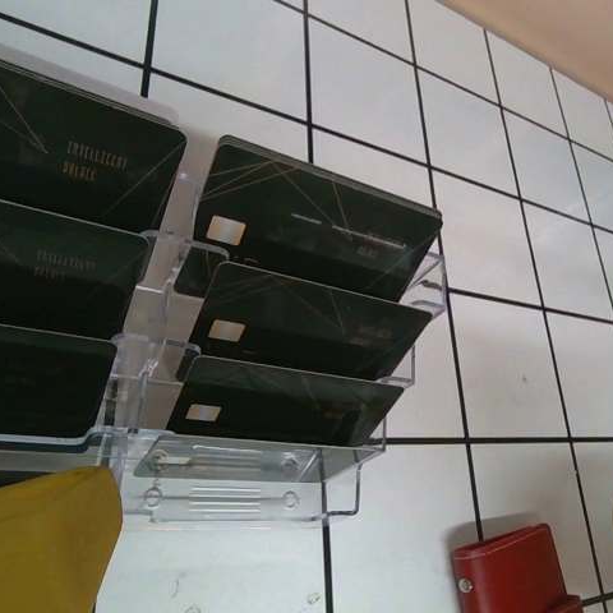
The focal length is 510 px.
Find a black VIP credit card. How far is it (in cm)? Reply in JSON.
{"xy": [230, 399], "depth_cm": 18.2}
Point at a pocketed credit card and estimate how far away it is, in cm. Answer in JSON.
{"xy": [267, 318], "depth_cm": 17.6}
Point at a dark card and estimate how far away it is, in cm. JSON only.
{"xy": [26, 382], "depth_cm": 15.2}
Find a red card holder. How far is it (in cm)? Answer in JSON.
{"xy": [508, 574], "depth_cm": 26.8}
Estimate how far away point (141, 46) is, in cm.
27.8
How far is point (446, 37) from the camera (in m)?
0.46
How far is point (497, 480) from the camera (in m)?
0.31
